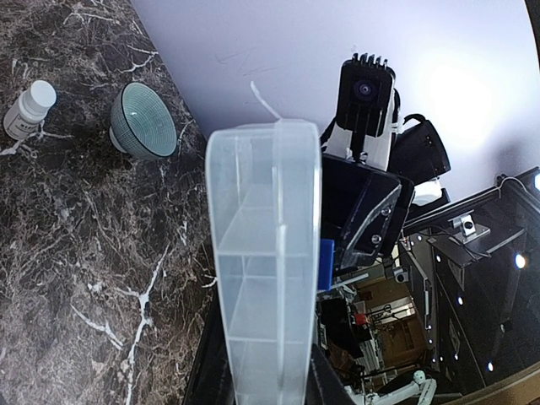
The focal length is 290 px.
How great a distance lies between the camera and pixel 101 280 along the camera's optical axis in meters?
0.259

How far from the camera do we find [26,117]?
0.185 m

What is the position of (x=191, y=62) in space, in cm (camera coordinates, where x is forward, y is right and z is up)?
(62.1, -16.9, 33.7)

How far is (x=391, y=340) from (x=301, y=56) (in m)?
4.655

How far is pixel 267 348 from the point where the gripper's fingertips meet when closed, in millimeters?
30

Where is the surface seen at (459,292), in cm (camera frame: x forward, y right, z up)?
(445.4, 373.6, -168.4)

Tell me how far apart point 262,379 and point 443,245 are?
2.864 feet

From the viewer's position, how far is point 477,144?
2.086 ft

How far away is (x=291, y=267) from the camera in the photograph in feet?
0.200

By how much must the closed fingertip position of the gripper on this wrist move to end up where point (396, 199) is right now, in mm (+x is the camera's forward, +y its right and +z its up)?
(91, 88, 57)

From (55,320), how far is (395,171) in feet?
1.109

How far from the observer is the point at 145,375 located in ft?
0.842

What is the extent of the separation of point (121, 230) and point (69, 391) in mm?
191

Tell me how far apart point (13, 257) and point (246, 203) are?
237 millimetres

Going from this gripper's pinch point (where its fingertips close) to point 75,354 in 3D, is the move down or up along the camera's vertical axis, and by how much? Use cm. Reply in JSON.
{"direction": "down", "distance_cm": 8.0}

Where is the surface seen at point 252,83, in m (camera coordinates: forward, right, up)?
(0.640, -0.024, 0.280)

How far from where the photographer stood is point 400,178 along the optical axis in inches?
7.94

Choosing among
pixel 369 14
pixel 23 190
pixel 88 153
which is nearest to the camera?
pixel 23 190

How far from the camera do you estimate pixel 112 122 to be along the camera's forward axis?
0.309 m

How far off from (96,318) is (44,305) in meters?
0.059

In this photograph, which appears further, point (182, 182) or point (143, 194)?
point (182, 182)

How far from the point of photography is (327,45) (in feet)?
1.898

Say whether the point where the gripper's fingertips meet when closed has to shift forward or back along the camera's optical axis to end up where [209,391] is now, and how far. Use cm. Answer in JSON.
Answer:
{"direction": "back", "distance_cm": 2.8}

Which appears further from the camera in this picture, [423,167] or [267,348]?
[423,167]

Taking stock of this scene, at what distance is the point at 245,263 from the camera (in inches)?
2.44

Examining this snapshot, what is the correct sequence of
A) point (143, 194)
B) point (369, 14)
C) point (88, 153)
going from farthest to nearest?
1. point (369, 14)
2. point (143, 194)
3. point (88, 153)

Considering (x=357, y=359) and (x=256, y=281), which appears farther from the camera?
(x=357, y=359)
